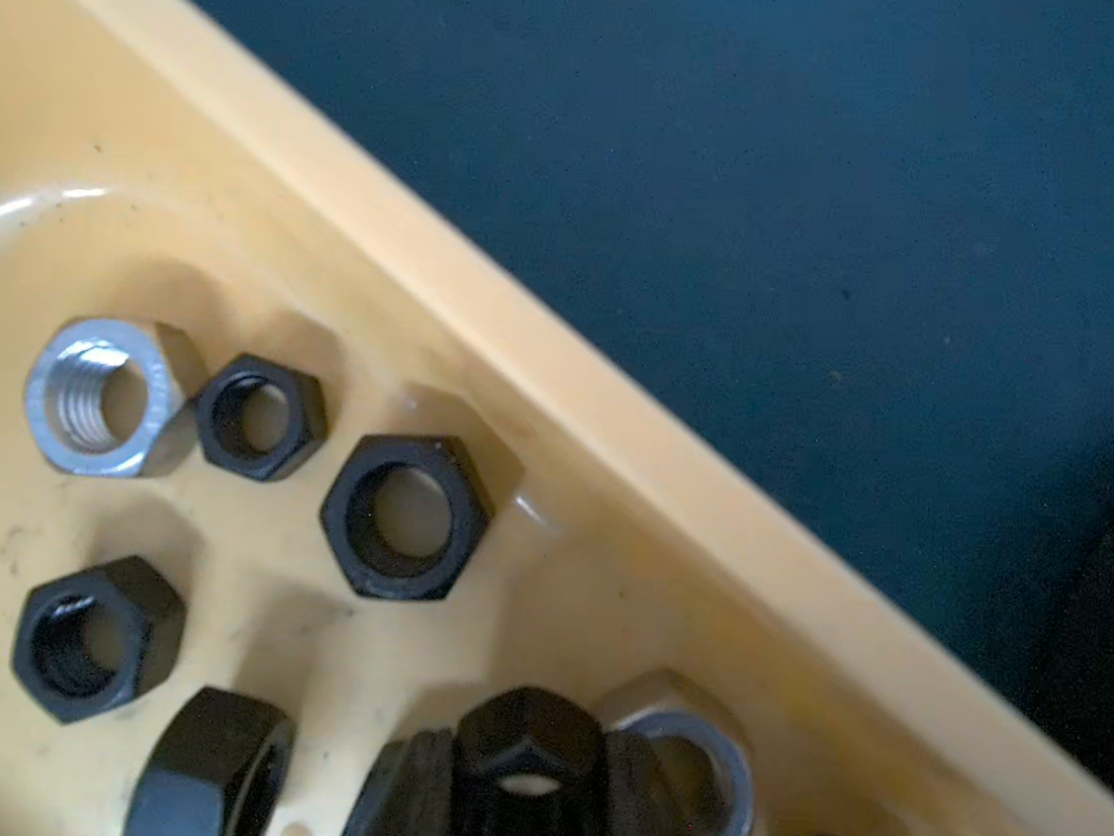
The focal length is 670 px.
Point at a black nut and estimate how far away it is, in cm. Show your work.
Position in the image: (530, 749)
Edges: (453, 781), (603, 787)
Apparent size = √((603 - 453)² + (787 - 781)²) = 150 px
Actual size ≈ 1.9 cm
Depth = focal length · actual size / apparent size = 670 · 1.9 / 150 = 8.5 cm
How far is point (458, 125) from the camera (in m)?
0.123
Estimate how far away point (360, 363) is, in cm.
11.3
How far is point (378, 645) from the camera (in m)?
0.110
